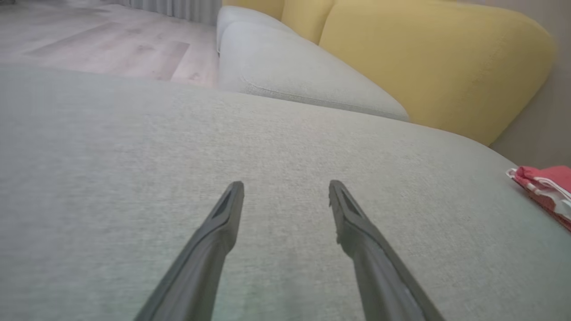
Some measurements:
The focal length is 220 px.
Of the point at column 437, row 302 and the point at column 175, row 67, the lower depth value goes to the point at column 437, row 302.
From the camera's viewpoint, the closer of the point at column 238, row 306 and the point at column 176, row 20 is the point at column 238, row 306.
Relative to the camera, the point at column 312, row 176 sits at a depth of 197 millimeters.
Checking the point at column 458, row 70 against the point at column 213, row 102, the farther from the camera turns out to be the point at column 458, row 70.
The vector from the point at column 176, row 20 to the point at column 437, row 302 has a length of 3502 millimeters.
